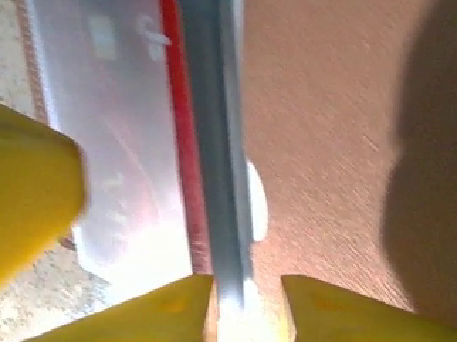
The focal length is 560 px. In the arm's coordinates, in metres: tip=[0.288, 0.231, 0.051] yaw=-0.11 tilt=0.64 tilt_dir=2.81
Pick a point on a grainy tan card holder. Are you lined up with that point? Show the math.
Grainy tan card holder: pixel (379, 134)
Going straight down, the gripper lands at: (346, 210)
Gap right in the image: about 0.006 m
Gap up in the image: about 0.019 m
Image right, in the arm's axes = (cos(yaw), sin(yaw)) = (cos(-0.11), sin(-0.11)) = (0.994, -0.110)
Image up, in the arm's axes = (-sin(yaw), cos(yaw)) = (0.110, 0.994)
Move = gap right * image right + gap up * image up = 0.006 * (0.994, -0.110) + 0.019 * (0.110, 0.994) = (0.008, 0.018) m
New position = tip + move = (0.288, 0.231) + (0.008, 0.018) = (0.296, 0.249) m
Distance to move = sqrt(0.008^2 + 0.018^2) = 0.01970 m
Lined up (within 0.02 m)? 0.01970 < 0.02, so yes
